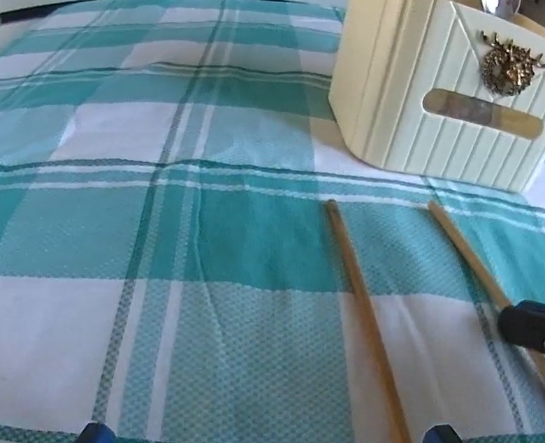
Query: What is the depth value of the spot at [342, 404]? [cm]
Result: 15cm
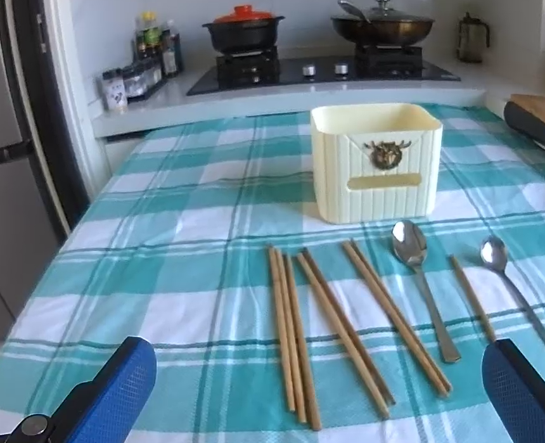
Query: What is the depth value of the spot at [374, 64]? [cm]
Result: 107cm
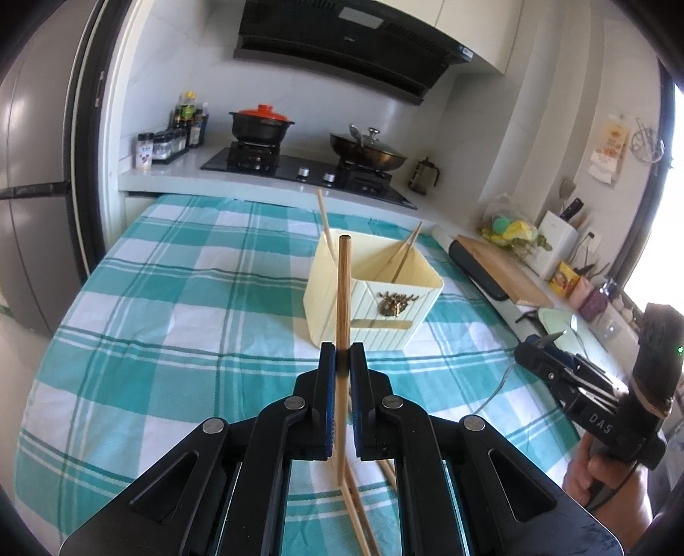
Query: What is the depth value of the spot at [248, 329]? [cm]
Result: 34cm
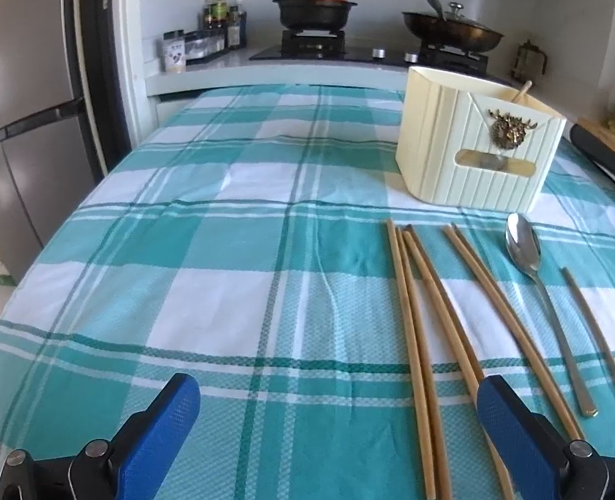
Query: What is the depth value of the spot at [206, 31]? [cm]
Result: 78cm
